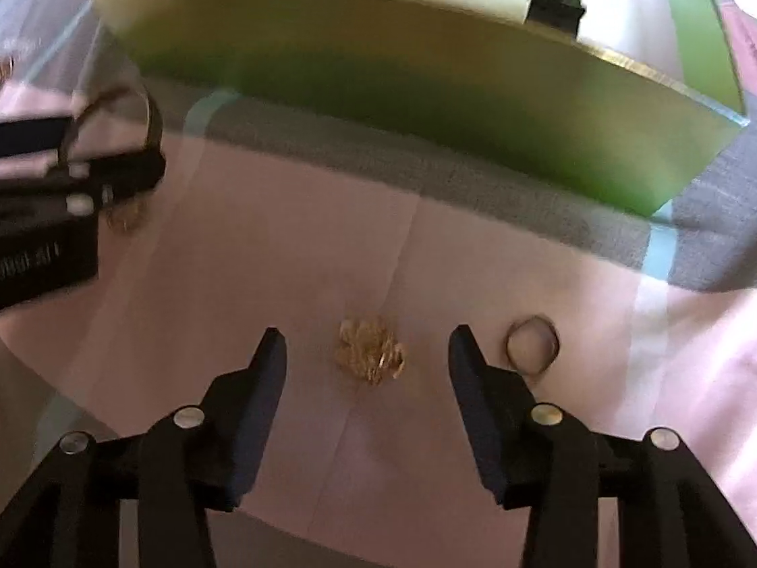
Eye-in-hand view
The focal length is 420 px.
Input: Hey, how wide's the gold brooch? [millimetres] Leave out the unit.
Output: 24
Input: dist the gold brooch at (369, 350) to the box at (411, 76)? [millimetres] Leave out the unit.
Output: 95
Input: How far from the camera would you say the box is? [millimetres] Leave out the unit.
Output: 136
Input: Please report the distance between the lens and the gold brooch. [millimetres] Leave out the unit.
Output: 139
